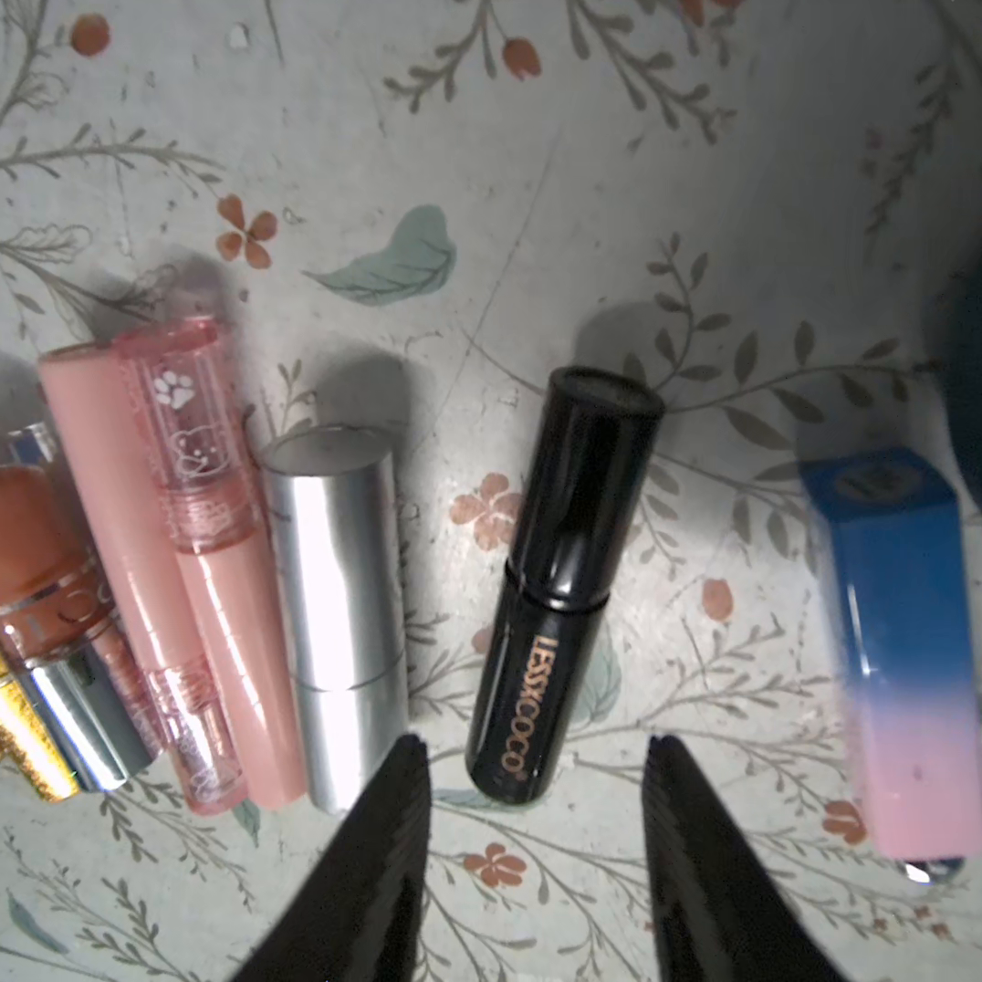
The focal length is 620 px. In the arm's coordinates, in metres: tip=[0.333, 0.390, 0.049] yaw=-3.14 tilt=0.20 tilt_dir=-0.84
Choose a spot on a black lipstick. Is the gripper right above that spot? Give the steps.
Black lipstick: pixel (604, 413)
Where the gripper would land: (565, 683)
Error right in the picture ≈ 0.005 m
Error up in the picture ≈ 0.049 m
Picture right, in the arm's axes = (cos(yaw), sin(yaw)) = (cos(-3.14), sin(-3.14)) = (-1.000, -0.002)
Picture up, in the arm's axes = (-sin(yaw), cos(yaw)) = (0.002, -1.000)
Move = error right * picture right + error up * picture up = 0.005 * (-1.000, -0.002) + 0.049 * (0.002, -1.000) = (-0.005, -0.049) m
Target = tip + move = (0.333, 0.390) + (-0.005, -0.049) = (0.328, 0.341) m
Length of the move = sqrt((-0.005)^2 + (-0.049)^2) = 0.049 m
Lined up (within 0.02 m)? 0.049 >= 0.02, so no
